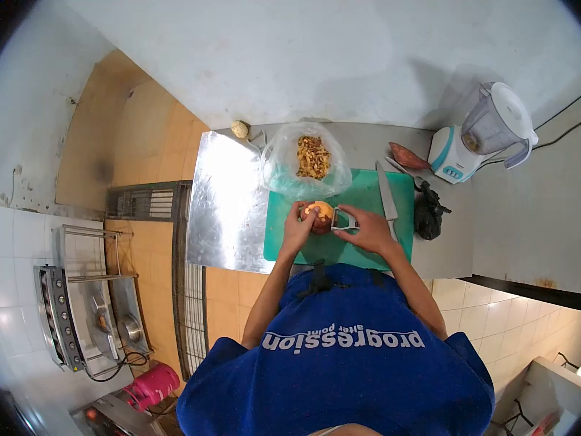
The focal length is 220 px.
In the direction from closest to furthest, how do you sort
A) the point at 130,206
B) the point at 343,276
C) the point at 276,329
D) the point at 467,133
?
the point at 276,329
the point at 343,276
the point at 467,133
the point at 130,206

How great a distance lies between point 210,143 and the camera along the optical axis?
30.21 inches

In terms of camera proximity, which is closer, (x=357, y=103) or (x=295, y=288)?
(x=295, y=288)

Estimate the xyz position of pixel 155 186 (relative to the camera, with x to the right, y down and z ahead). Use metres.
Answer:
(-1.330, -0.314, 1.880)

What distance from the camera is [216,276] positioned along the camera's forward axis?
1538 mm

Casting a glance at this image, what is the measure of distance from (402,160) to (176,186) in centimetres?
175.5

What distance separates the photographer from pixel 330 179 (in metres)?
0.65

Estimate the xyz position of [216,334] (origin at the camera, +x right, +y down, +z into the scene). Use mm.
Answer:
(-569, 872, 1450)

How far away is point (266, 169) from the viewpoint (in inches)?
23.54

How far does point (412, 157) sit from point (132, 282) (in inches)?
87.93

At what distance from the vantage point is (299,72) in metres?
0.46

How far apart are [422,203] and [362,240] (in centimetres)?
24.8

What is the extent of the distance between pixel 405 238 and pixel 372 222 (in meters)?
0.18

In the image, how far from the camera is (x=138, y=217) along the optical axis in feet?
6.20

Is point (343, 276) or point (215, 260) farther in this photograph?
point (215, 260)

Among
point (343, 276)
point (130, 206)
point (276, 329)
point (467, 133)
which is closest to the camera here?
point (276, 329)

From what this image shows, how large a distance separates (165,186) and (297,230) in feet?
5.92

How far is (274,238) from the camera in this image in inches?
26.44

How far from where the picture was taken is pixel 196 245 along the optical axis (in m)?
0.73

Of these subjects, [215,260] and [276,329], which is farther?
[215,260]

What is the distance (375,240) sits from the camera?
1.636ft

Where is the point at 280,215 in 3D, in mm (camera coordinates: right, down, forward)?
(-30, -8, 677)

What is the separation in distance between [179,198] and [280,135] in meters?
1.40
